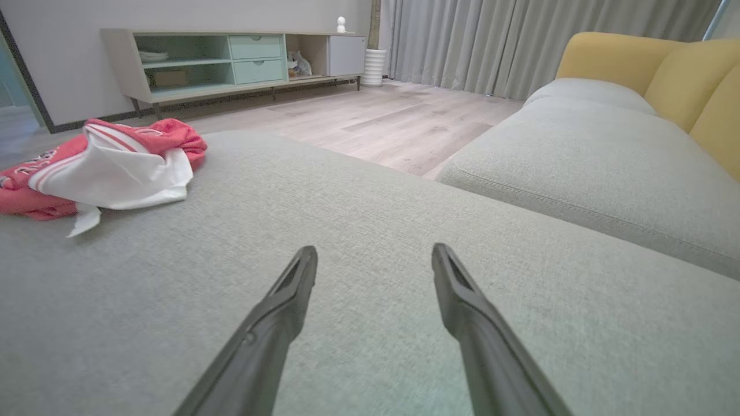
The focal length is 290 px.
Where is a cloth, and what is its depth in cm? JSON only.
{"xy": [122, 168], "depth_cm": 25.4}
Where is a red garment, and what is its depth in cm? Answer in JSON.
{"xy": [168, 134], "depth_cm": 32.1}
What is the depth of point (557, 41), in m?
2.655
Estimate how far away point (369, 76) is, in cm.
309.2
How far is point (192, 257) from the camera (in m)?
0.224
